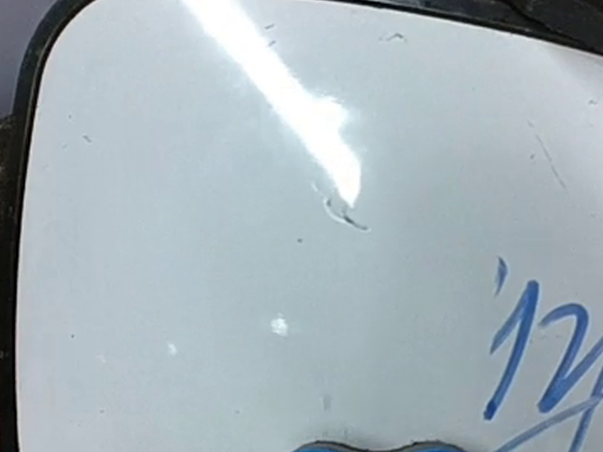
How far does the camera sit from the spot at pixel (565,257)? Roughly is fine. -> 4 inches
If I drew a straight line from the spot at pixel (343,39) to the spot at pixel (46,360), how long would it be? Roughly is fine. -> 3 inches
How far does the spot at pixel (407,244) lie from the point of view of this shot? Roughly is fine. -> 4 inches
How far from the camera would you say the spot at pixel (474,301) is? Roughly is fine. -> 4 inches
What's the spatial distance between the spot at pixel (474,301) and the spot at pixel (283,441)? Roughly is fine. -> 2 inches
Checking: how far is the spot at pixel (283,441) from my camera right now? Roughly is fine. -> 4 inches
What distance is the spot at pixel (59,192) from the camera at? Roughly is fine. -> 4 inches
